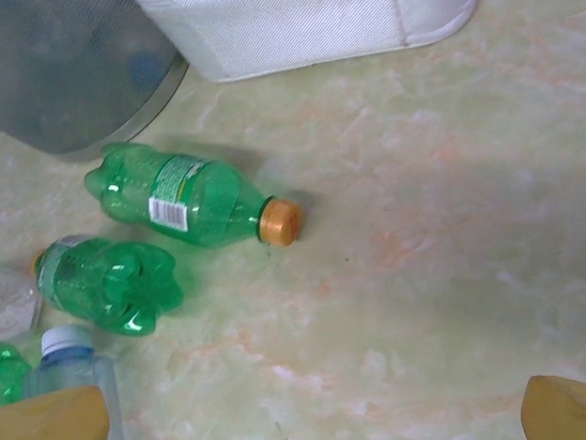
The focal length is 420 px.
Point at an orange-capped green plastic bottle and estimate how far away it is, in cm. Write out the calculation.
Position in the image: (197, 200)
Opposite edges: (181, 240), (204, 160)
Apparent span = sqrt((204 - 181)**2 + (240 - 160)**2) = 83 px
Real span ~ 5.6 cm
Distance = focal length * real span / apparent span = 420 * 5.6 / 83 = 28.3 cm
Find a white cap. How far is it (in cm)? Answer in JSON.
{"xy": [71, 335], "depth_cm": 29.2}
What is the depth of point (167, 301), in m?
0.278
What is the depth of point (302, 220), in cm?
29.4
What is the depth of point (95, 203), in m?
0.386
